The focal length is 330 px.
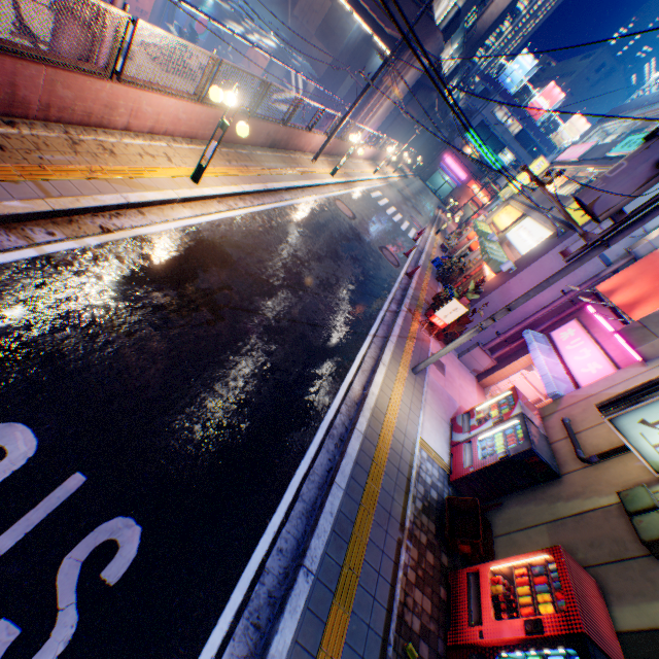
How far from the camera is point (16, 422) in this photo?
3514 millimetres

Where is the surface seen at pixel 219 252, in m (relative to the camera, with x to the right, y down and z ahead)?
(-2.52, -1.76, 7.57)

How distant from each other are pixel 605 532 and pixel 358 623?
4361 mm

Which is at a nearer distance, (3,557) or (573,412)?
(3,557)

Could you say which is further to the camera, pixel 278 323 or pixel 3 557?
pixel 278 323

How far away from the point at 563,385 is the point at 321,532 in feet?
25.8

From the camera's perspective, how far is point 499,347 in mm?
13062

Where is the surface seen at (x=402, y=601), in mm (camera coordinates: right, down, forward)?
(1118, 4194, 5074)

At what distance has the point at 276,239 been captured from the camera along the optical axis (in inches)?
383

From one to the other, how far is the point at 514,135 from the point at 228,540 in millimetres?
63464

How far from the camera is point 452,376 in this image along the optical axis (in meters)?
11.9

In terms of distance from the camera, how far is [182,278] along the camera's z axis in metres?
6.33

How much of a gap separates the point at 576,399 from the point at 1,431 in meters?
10.5

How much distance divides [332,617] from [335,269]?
905cm

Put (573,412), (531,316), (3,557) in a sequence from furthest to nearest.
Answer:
(531,316)
(573,412)
(3,557)

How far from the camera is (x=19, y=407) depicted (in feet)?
11.8

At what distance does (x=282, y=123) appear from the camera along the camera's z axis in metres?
13.2

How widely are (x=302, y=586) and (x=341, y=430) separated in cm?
282

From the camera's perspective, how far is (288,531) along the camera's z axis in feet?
15.6

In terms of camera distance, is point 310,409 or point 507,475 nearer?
point 310,409

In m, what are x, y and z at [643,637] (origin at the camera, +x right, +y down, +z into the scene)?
(4.20, 4.13, 4.42)

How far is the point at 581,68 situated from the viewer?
7875cm

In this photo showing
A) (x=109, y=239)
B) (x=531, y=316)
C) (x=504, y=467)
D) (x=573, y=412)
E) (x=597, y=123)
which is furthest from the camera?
(x=597, y=123)
